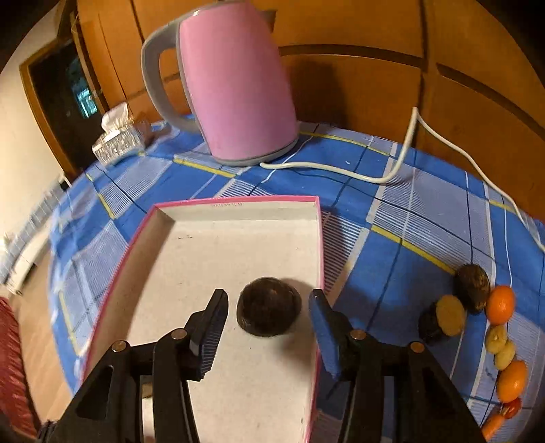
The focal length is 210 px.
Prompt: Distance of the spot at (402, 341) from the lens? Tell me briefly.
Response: The camera is separated from the spot at (402, 341) by 122 millimetres.

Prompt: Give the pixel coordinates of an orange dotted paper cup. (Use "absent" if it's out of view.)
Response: absent

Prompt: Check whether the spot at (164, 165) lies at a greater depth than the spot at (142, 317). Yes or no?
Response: yes

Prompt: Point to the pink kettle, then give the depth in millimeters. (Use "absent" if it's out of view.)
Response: (235, 89), 201 millimetres

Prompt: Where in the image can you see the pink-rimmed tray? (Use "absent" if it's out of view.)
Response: (238, 203)

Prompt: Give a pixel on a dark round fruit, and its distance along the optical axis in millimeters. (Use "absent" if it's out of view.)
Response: (269, 312), 129 millimetres

